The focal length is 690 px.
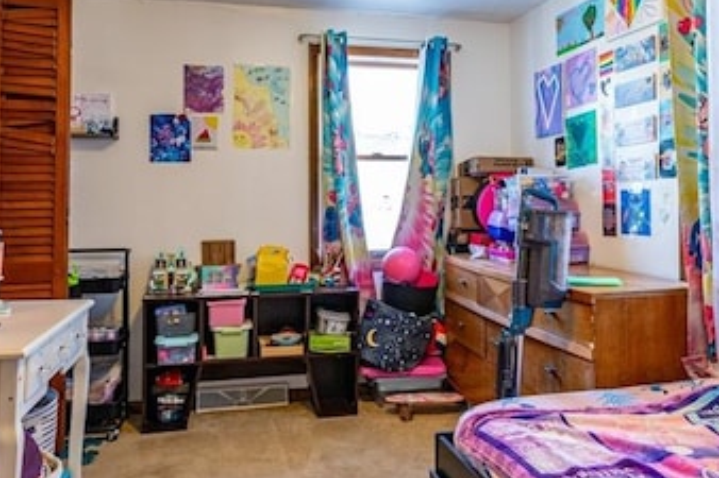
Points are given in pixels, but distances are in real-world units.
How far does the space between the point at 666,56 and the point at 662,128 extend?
0.96ft

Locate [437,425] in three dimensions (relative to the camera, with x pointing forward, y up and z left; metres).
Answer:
(3.53, -0.98, -0.41)

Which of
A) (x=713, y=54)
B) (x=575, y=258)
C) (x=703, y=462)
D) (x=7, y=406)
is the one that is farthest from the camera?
(x=575, y=258)

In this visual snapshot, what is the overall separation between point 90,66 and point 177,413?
1.93 meters

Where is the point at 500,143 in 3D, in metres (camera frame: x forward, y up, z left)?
(4.35, 0.61, -0.92)

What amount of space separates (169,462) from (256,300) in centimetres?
101

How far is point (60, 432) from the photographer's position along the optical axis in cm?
304

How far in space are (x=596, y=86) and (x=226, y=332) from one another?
2.30 metres

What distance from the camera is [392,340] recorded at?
12.8ft

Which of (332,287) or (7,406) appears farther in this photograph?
(332,287)

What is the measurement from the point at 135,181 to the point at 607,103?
2.58 m

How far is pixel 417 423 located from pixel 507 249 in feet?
3.39

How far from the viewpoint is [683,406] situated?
1.92m

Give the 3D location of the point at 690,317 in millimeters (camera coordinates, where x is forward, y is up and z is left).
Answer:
(2359, -287, -1209)

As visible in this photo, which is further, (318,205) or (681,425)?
(318,205)

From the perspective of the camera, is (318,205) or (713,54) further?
(318,205)

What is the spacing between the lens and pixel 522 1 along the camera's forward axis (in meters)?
3.87

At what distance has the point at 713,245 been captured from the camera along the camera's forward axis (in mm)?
2287

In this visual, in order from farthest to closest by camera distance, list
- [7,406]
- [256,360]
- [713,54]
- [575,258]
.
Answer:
[256,360]
[575,258]
[713,54]
[7,406]

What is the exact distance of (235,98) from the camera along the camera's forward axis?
4119 mm

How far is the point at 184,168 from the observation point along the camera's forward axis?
4.09 metres

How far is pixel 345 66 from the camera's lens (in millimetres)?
4057

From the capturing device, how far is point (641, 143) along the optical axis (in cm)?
294
